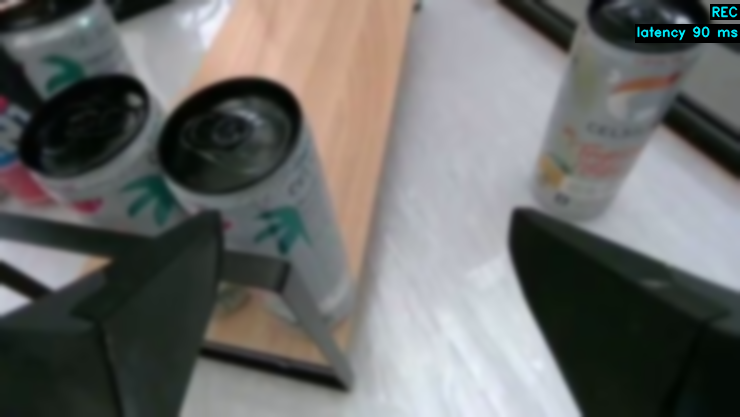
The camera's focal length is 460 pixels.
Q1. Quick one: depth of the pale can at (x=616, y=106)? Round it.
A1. The pale can at (x=616, y=106) sits about 24 cm away.

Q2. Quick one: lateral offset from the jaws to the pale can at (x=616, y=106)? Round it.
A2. Estimate: 15 cm right.

